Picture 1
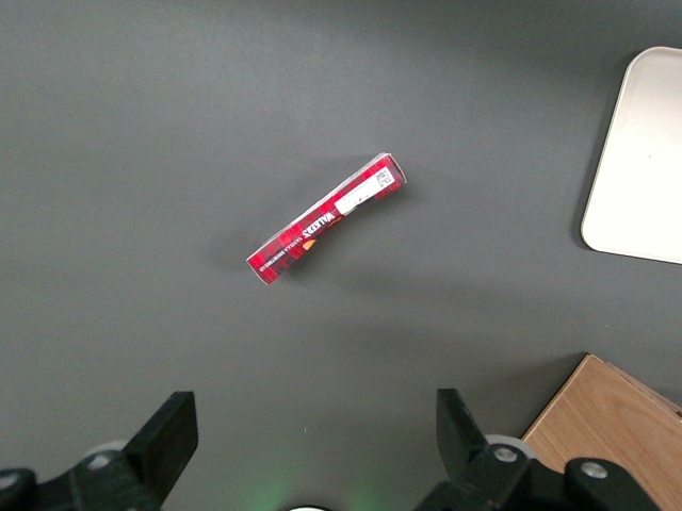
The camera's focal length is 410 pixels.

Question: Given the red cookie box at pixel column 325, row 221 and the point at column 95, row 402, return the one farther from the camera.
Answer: the point at column 95, row 402

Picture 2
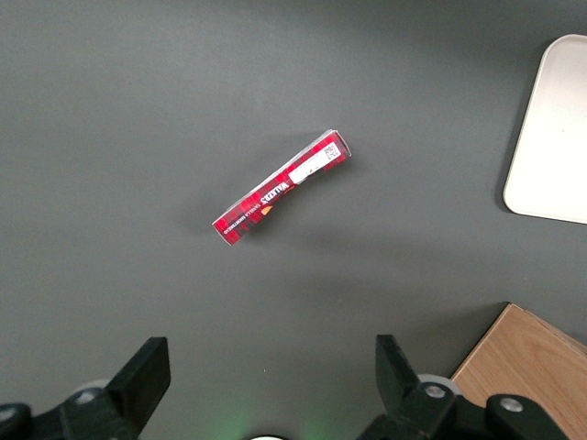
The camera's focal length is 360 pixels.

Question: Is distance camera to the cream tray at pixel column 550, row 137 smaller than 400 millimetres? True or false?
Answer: false

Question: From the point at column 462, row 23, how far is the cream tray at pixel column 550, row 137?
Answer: about 222 millimetres

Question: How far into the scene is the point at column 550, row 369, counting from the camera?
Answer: about 483 millimetres

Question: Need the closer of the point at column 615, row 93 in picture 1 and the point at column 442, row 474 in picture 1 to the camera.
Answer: the point at column 615, row 93 in picture 1

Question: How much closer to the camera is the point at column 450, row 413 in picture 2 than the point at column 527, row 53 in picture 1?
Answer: 433 millimetres

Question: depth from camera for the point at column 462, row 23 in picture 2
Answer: about 514 millimetres

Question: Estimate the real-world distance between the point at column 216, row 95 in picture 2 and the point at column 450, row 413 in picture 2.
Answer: about 543 millimetres

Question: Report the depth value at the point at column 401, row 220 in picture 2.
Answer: about 587 millimetres

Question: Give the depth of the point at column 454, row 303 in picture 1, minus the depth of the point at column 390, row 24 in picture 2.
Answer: 92 millimetres

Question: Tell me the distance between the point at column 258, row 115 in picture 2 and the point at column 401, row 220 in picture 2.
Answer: about 286 millimetres

